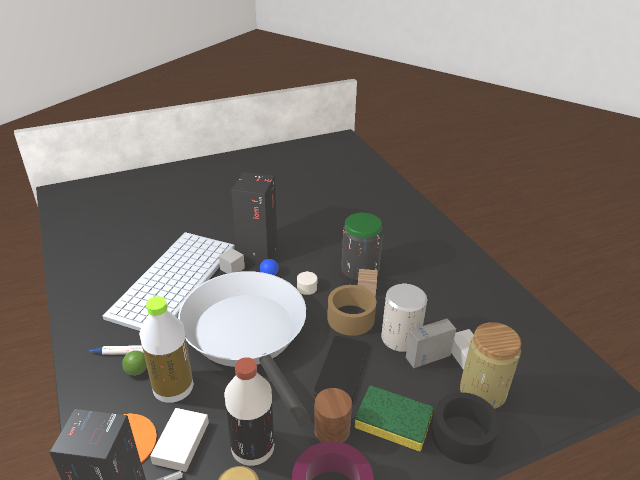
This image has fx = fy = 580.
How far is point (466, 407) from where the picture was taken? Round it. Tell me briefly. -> Around 1.0 m.
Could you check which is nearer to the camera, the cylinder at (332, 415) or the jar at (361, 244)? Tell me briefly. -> The closer one is the cylinder.
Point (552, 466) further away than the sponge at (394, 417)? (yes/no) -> Yes
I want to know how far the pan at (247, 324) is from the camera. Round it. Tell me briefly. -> The camera is 1.1 m from the pan at (247, 324).
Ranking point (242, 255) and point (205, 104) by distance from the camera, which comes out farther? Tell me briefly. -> Point (205, 104) lies farther out.
